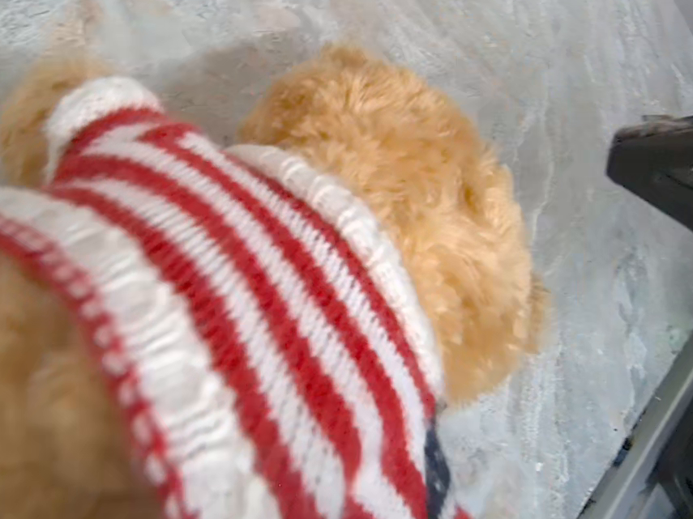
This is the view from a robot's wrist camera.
Depth estimate for pixel x=241, y=219, please.
(A) 10.8 centimetres
(B) 5.4 centimetres
(C) 2.7 centimetres
Answer: A
Where along the depth axis is pixel x=305, y=16, counting from the camera?
(A) 8.7 centimetres
(B) 15.7 centimetres
(C) 28.1 centimetres
Answer: C
From where this photo was taken, how far away is pixel x=301, y=277?
(A) 10.9 centimetres
(B) 26.6 centimetres
(C) 17.0 centimetres
Answer: A
What depth would a depth sensor at the camera report for pixel x=618, y=321?
(A) 62.4 centimetres
(B) 38.1 centimetres
(C) 102.2 centimetres
Answer: B
